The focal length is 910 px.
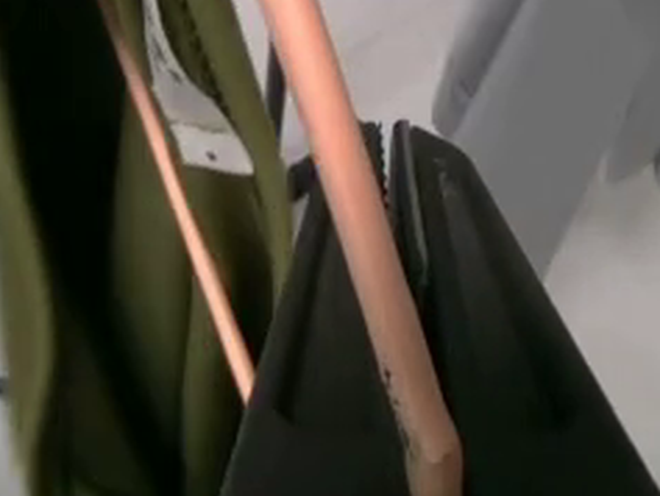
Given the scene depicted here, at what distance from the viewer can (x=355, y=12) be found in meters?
1.50

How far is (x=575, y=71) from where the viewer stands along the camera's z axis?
26.18 inches

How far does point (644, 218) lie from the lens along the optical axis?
1.38 m

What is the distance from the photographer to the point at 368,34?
4.867 ft

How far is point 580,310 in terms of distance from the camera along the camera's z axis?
4.209 feet
